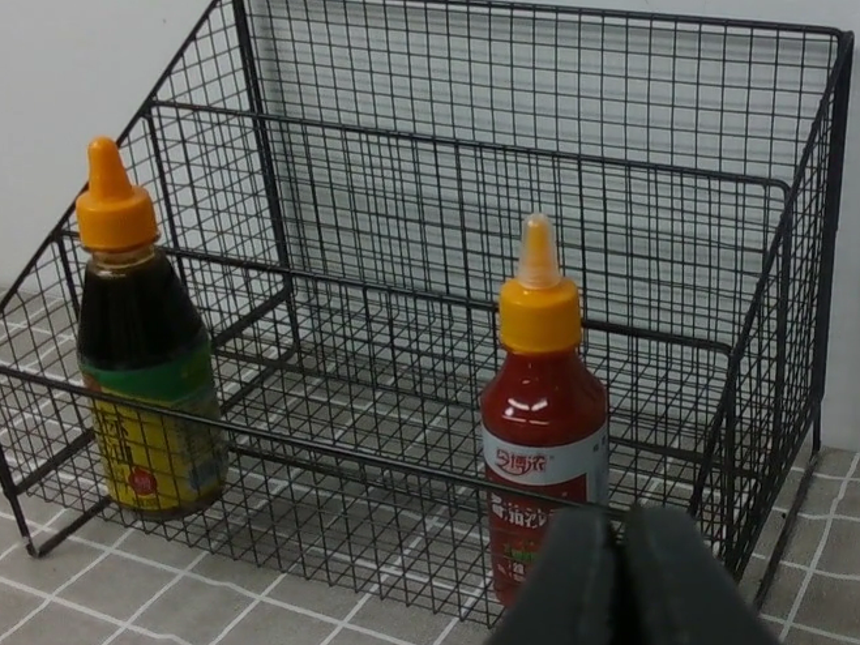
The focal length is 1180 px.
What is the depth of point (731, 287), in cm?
65.3
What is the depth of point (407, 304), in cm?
75.3
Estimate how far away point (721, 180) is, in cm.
62.9
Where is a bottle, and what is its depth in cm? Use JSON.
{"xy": [146, 362], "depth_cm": 53.3}
